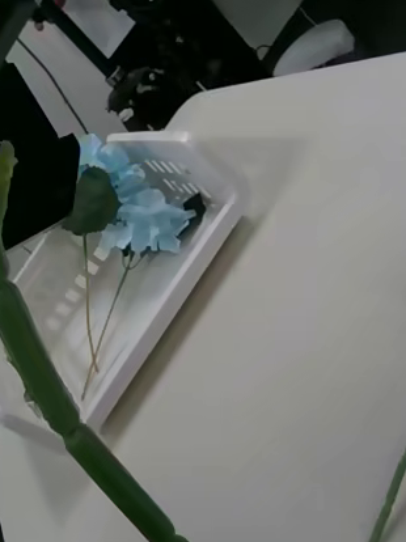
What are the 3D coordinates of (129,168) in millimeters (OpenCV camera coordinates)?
(-95, -133, 664)

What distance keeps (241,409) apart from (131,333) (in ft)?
0.755

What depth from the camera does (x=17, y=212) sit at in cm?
12.5

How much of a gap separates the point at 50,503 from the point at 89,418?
122mm

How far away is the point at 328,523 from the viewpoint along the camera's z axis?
34.1 cm

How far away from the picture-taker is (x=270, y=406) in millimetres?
431

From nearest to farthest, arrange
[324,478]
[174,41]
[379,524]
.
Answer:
[379,524]
[324,478]
[174,41]

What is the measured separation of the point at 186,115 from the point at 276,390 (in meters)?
0.638

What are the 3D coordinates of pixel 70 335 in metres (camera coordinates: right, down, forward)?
(-0.196, 0.096, 0.762)

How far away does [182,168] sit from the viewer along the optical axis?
2.064ft

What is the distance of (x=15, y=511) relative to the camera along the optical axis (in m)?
0.625

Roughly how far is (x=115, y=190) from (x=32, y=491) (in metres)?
0.382

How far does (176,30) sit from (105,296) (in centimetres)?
57.5

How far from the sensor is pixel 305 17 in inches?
101.04

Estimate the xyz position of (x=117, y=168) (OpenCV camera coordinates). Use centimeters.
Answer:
(-10.8, -13.0, 65.2)

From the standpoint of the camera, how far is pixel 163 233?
0.627 m

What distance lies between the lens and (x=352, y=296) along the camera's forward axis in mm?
432

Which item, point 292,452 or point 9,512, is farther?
point 9,512

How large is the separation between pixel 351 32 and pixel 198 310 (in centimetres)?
202.5

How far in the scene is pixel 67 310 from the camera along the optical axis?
0.776m

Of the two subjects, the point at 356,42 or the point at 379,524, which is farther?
the point at 356,42

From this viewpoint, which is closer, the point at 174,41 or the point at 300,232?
the point at 300,232

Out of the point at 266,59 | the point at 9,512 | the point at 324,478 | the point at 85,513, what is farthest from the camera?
the point at 266,59
